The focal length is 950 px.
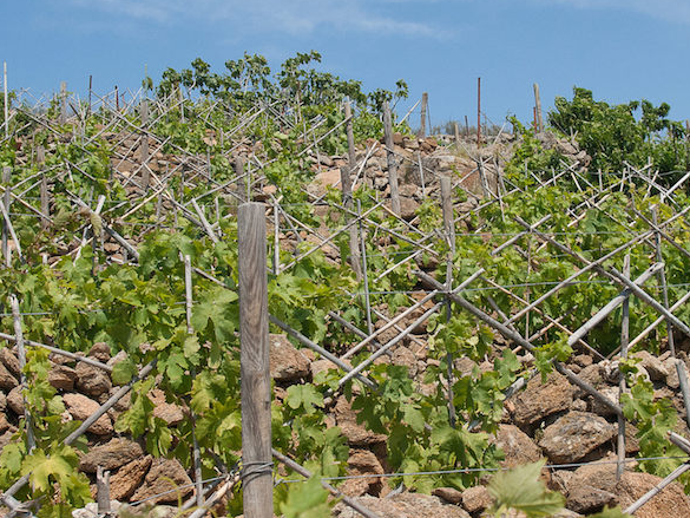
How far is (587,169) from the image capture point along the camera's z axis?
16.9 m

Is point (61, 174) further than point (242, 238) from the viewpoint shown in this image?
Yes

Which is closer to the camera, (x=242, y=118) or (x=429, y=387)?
(x=429, y=387)

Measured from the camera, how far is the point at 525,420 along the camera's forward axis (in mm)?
6341

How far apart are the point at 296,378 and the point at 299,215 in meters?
4.75

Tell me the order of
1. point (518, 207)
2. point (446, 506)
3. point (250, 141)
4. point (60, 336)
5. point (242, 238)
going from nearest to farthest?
point (242, 238) → point (446, 506) → point (60, 336) → point (518, 207) → point (250, 141)

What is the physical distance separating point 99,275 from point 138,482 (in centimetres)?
119

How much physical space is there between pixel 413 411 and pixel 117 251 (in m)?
5.30

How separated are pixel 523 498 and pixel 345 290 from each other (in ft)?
17.9

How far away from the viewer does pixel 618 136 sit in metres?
19.0

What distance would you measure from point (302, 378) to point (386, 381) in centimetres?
104

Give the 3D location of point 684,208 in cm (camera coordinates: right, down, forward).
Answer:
(345, -52, 949)

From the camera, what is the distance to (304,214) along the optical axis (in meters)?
10.4

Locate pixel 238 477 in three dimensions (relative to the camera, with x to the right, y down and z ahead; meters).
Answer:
(-0.41, 0.84, 3.66)

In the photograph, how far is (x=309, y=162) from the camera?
1667 cm

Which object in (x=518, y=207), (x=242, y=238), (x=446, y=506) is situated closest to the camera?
(x=242, y=238)

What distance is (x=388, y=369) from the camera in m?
4.89

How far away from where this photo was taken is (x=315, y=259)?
234 inches

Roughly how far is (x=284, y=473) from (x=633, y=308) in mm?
4301

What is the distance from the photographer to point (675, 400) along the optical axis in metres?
6.38

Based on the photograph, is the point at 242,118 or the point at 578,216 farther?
the point at 242,118

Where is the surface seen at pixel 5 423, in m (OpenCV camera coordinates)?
(-2.18, 1.06, 6.24)

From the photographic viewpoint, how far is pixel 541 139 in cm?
1976
